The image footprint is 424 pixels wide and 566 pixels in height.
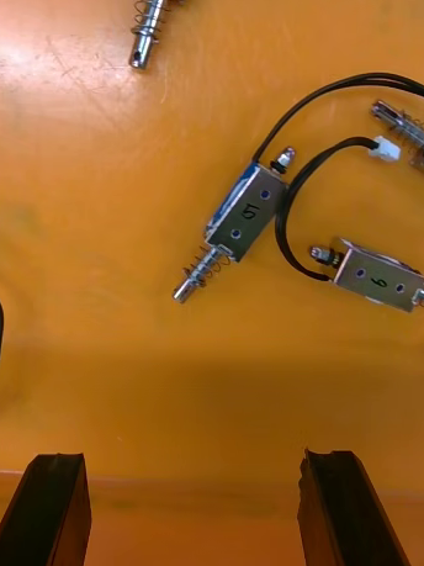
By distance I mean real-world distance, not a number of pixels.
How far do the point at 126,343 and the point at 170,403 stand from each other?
0.095 ft

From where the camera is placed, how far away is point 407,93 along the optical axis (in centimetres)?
15.6

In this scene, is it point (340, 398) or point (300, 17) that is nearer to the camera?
point (300, 17)

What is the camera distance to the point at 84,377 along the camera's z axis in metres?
0.178

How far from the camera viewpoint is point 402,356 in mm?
185

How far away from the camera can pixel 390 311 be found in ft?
0.589

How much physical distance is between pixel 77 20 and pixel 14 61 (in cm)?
2.3

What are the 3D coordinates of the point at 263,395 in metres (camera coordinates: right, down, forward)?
(0.019, 0.042, 0.186)

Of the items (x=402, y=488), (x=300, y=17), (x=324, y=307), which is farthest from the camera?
(x=402, y=488)

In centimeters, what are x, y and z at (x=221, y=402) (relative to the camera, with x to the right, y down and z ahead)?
(0.3, 4.4, 18.6)

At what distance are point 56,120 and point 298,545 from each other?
16.5 cm

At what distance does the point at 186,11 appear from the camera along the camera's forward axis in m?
0.143

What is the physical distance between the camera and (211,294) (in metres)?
0.172

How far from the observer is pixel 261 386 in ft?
0.607

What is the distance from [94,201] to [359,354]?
0.111 metres

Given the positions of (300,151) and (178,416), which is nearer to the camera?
(300,151)

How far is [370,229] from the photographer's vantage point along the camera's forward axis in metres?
0.169

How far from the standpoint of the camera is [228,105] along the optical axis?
0.501ft

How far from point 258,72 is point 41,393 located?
13.6 cm

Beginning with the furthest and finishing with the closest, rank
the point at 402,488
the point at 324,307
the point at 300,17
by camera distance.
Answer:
the point at 402,488, the point at 324,307, the point at 300,17

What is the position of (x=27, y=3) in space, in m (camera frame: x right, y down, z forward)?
(-0.056, -0.086, 0.139)

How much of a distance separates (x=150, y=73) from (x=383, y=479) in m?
0.176

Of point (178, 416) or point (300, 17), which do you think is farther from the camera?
point (178, 416)
